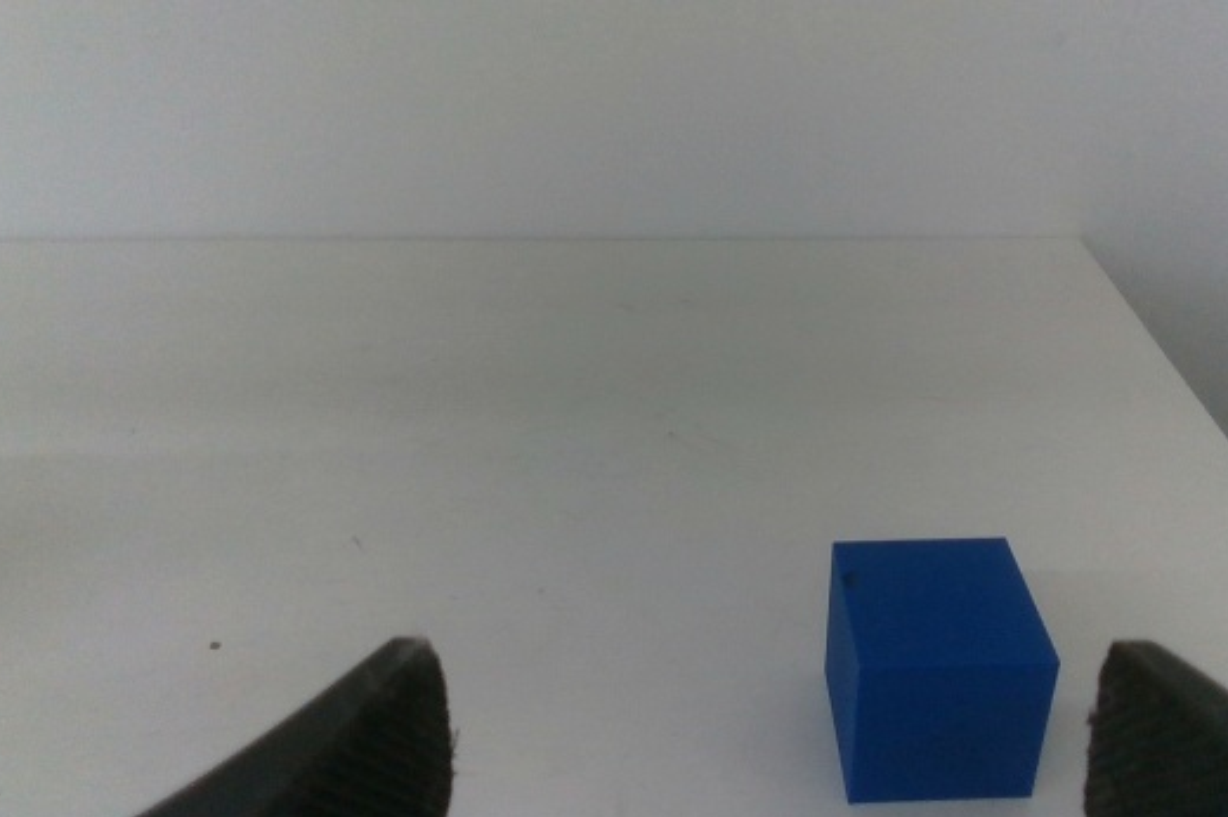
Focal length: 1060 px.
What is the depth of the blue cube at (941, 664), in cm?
27.9
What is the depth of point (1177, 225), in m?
0.635
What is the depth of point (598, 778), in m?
0.294
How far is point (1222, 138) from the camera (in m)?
0.608
